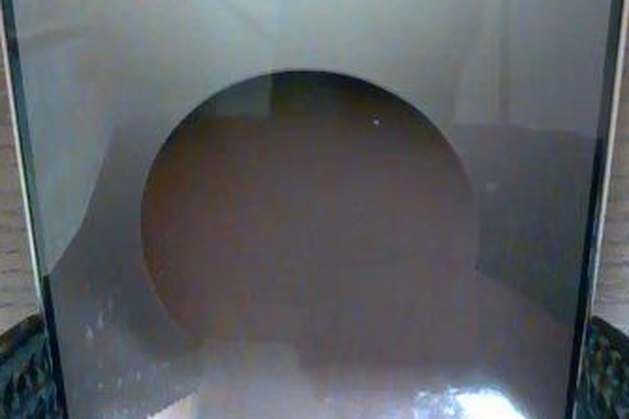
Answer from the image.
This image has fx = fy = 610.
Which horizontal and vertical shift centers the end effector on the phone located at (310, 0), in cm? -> left by 0.1; up by 5.4
